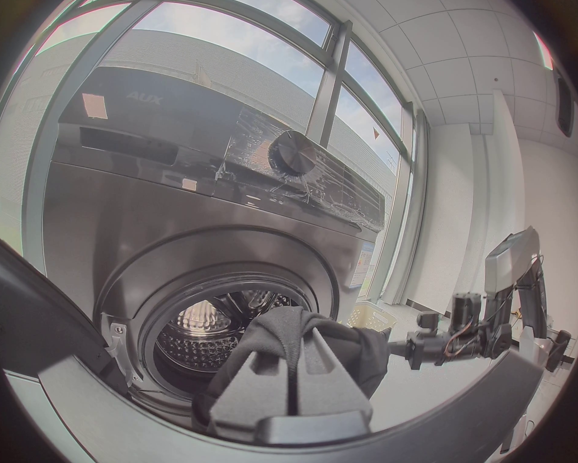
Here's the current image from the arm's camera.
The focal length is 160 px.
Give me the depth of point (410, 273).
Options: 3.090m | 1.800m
1.800m
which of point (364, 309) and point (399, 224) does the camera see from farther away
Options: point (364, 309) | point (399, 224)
point (399, 224)
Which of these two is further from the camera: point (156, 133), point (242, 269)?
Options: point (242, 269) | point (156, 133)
point (242, 269)
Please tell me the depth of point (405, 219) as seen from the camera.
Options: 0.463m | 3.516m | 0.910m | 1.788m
1.788m
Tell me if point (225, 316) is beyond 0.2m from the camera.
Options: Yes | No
Yes
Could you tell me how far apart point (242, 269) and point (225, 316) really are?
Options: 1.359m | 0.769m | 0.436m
0.436m
